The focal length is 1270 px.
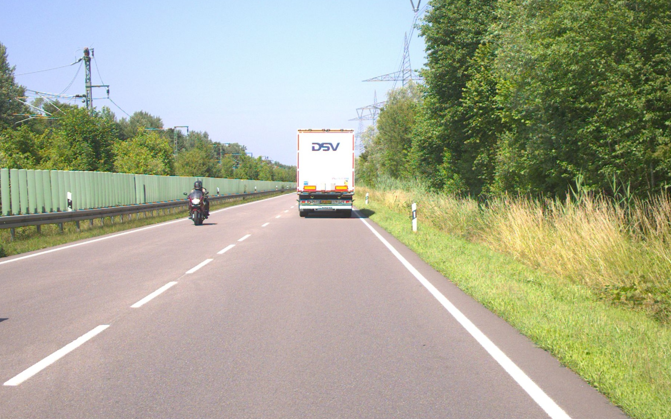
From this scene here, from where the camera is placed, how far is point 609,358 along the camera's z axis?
10.6 metres

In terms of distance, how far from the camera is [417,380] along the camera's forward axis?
9936mm

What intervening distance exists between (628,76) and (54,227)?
1717 centimetres

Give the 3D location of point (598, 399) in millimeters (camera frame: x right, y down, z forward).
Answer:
(1906, 1371, 9176)

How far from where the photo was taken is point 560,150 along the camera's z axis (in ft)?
105

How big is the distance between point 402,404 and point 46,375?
3020mm

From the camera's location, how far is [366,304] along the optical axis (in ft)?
52.8

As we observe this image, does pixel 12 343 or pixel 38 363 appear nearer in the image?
pixel 38 363

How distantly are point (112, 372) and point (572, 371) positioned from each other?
12.4 feet

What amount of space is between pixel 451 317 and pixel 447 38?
31.3m

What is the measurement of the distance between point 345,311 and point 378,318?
78cm

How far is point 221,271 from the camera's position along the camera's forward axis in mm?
21857

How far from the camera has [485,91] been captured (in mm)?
42040

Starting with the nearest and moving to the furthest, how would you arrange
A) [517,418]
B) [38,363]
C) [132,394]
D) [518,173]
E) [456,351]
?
[517,418] < [132,394] < [38,363] < [456,351] < [518,173]

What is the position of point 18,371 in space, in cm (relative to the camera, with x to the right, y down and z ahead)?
(-257, 131, 1026)

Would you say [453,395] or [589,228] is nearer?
[453,395]

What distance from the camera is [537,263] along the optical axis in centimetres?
2372

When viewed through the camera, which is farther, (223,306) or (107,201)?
(107,201)

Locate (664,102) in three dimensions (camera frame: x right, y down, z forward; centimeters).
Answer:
(699, -226, 2691)

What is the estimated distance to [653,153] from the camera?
25868 millimetres

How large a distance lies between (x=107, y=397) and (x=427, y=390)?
92.6 inches

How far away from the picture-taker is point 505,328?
13.6 metres

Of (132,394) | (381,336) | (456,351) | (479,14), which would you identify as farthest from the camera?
(479,14)
